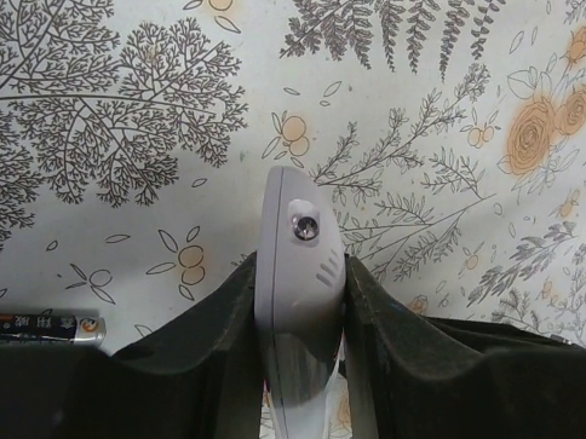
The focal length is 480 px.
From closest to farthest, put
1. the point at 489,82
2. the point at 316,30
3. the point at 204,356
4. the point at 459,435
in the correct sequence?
the point at 459,435, the point at 204,356, the point at 316,30, the point at 489,82

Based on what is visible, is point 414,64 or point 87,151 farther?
point 414,64

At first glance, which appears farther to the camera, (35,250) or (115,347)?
(115,347)

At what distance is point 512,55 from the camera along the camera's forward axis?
22.5cm

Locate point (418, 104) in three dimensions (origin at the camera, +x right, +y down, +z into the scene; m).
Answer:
(0.055, -0.051, 0.206)

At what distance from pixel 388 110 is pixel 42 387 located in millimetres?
184

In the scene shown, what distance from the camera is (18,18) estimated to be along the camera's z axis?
0.125 meters

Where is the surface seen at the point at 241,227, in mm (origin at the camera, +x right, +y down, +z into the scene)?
(-20, 3, 183)

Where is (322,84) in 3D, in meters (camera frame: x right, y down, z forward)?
(0.011, -0.051, 0.178)

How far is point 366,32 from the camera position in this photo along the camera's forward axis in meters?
0.179

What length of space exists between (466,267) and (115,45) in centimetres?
21.5

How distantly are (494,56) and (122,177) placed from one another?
176 mm

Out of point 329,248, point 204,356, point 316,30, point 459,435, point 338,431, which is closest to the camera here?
point 459,435

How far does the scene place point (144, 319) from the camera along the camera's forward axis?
176 millimetres

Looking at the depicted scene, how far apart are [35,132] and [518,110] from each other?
0.222 meters

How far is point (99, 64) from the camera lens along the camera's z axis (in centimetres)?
13.8

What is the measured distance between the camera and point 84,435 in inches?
1.46

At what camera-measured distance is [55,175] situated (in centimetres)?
14.3

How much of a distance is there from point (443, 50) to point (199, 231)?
13.0 cm

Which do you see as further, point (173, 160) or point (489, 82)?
point (489, 82)

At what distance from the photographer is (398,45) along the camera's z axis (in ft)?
0.621

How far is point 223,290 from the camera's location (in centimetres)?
11.2

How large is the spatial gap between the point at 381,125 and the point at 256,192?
2.47 inches
